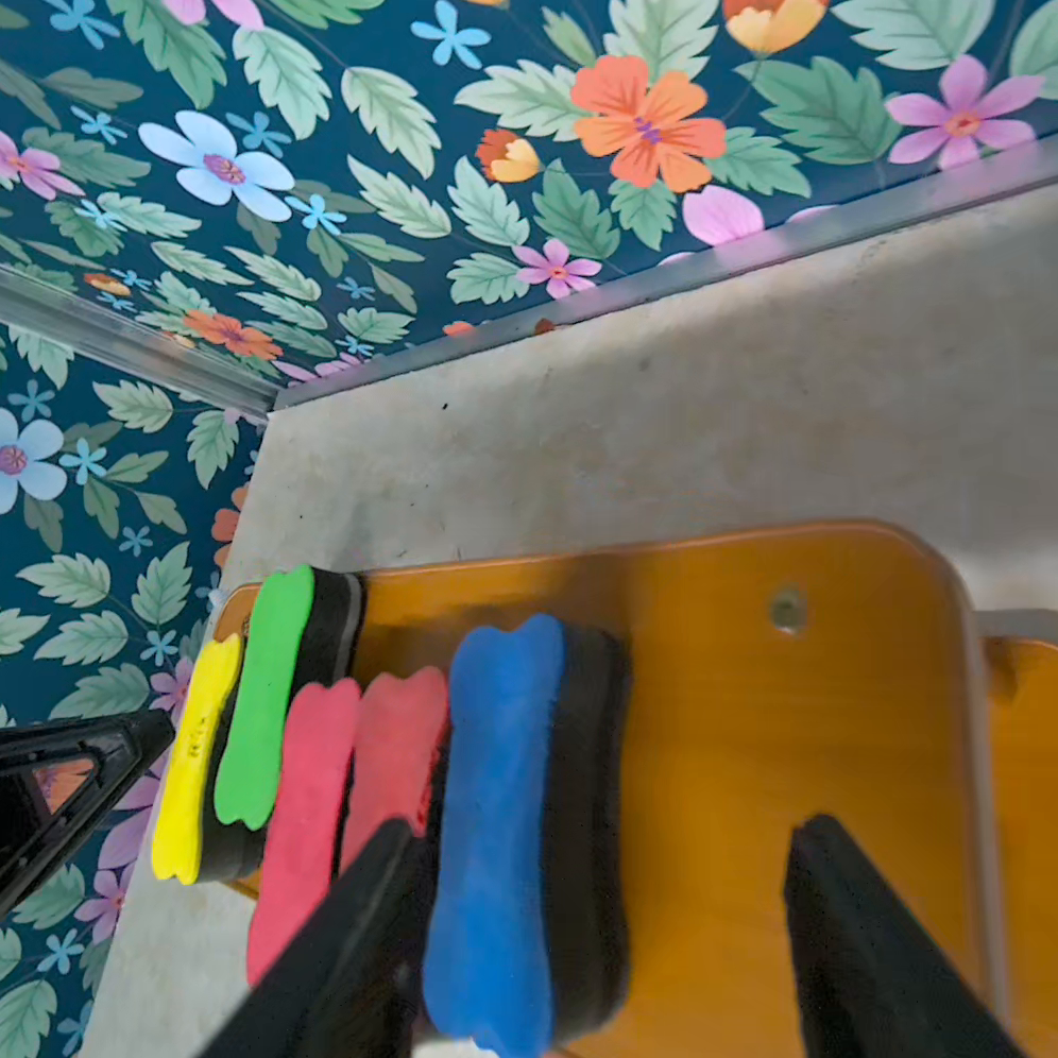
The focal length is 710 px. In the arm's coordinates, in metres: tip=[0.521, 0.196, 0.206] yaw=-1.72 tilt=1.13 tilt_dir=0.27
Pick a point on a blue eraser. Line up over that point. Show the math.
Blue eraser: at (484, 943)
Spot straight below the gripper: (750, 860)
Error right in the picture ≈ -0.045 m
Error up in the picture ≈ -0.014 m
Picture right, in the arm's axes = (cos(yaw), sin(yaw)) = (cos(-1.72), sin(-1.72)) = (-0.149, -0.989)
Picture up, in the arm's axes = (-sin(yaw), cos(yaw)) = (0.989, -0.149)
Move = error right × picture right + error up × picture up = -0.045 × (-0.149, -0.989) + (-0.014) × (0.989, -0.149) = (-0.007, 0.047) m
Goal = tip + move = (0.521, 0.196) + (-0.007, 0.047) = (0.514, 0.243) m
Length of the move = √((-0.007)² + 0.047²) = 0.048 m
Lined up to begin with (within 0.02 m)? 0.048 ≥ 0.02, so no
